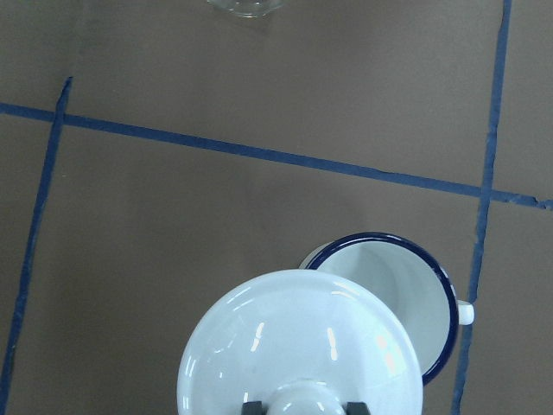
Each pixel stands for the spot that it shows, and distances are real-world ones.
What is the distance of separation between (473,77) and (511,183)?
0.352 feet

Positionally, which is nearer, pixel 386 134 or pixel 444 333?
pixel 444 333

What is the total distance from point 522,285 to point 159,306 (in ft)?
1.10

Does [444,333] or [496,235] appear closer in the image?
[444,333]

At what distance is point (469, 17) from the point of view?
385 mm

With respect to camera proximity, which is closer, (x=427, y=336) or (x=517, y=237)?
(x=427, y=336)

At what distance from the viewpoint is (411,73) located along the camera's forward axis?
380 millimetres

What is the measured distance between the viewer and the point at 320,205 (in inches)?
14.61

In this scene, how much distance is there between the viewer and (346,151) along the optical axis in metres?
0.37

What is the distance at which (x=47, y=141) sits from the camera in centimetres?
36.7

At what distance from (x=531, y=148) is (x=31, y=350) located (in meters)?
0.50

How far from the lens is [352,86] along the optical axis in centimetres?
37.8

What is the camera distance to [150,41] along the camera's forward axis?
375mm

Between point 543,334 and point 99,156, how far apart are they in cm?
44.1

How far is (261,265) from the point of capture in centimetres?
36.7

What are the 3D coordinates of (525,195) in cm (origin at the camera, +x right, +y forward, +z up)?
(23.4, 37.6, 1.3)

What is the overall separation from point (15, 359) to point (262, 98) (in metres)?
0.32

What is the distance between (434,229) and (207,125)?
0.758 ft

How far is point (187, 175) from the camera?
0.37m

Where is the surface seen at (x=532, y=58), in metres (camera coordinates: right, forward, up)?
(0.247, 0.384, 0.145)

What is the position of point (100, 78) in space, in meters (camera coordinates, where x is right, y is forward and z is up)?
(-0.163, 0.372, 0.122)
